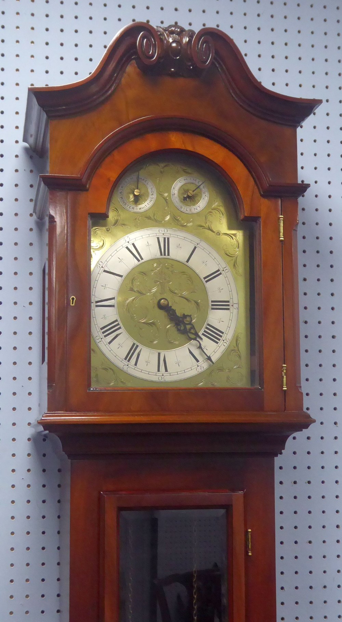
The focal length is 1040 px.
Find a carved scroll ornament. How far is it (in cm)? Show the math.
Location: (174, 51)
Edges: (136, 49), (214, 53)
Size in pixels = √((214 - 136)² + (53 - 49)²) = 78 px
Actual size ≈ 12.9 cm
Distance from the camera = focal length × actual size / size in pixels = 1040 × 12.9 / 78 = 172.0 cm
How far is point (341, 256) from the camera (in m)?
2.094
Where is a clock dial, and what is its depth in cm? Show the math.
Location: (176, 276)
Edges: (172, 153), (172, 386)
Size in pixels = 386 - 153 = 233 px
Actual size ≈ 39.3 cm
Distance from the camera = focal length × actual size / size in pixels = 1040 × 39.3 / 233 = 175.4 cm
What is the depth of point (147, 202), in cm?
176.2
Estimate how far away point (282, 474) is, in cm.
201.6
